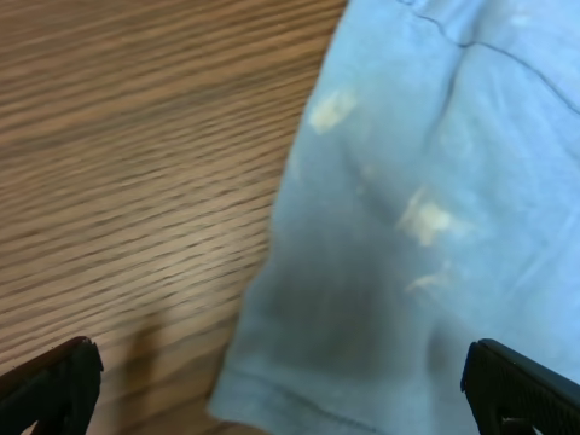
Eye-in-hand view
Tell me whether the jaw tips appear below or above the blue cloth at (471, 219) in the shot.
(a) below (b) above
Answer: a
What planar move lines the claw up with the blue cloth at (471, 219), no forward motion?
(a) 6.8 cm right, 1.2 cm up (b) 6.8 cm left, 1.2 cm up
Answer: a
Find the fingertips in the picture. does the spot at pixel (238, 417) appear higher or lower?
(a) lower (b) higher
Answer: a
